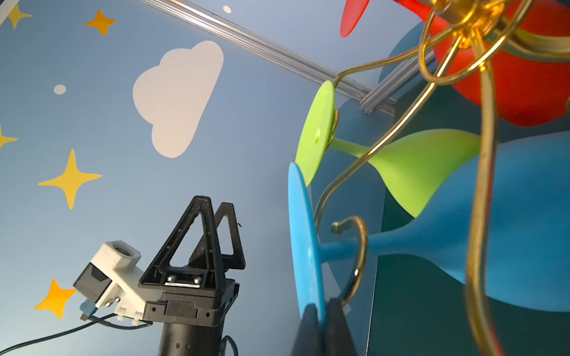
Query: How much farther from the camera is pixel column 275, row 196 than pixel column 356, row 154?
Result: approx. 50.4 cm
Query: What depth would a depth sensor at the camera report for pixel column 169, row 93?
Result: approx. 68.5 cm
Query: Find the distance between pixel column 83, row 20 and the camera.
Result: approx. 66.8 cm
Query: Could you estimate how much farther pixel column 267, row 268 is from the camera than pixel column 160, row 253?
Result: approx. 41.7 cm
